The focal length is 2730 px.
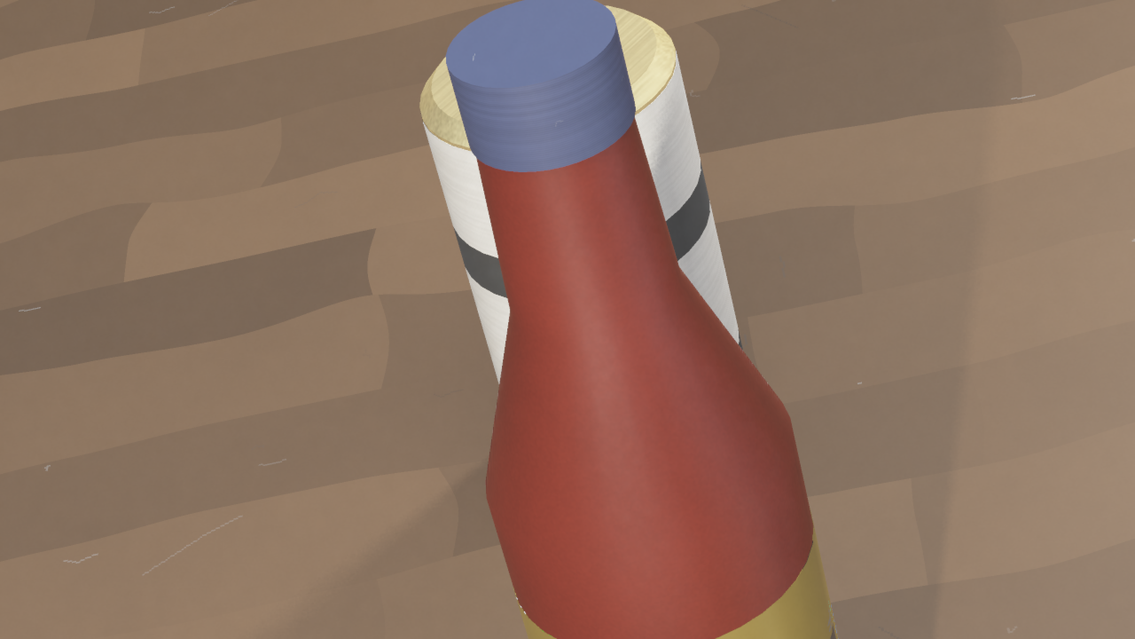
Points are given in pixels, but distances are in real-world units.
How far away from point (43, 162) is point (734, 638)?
1.657ft

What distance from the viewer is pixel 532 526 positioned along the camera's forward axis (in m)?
0.50

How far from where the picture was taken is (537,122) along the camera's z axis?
0.46m

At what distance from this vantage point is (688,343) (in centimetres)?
49.2

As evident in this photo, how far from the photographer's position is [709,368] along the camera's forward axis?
1.625 feet

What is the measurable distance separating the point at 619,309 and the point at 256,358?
359mm

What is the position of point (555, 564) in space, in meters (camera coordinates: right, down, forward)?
(-0.002, 0.045, 0.503)

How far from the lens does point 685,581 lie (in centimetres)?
50.0

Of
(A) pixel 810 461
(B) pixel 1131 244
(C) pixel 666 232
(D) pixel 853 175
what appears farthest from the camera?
(D) pixel 853 175

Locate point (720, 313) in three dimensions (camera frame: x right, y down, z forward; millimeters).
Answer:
(40, -2, 712)

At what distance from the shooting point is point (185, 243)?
2.916 ft

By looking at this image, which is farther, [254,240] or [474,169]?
[254,240]

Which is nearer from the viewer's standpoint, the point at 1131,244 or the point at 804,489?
the point at 804,489

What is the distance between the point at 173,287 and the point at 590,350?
0.41 m

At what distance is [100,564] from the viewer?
760 mm

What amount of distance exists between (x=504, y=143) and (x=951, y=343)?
318 millimetres

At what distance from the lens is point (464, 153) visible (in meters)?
0.67
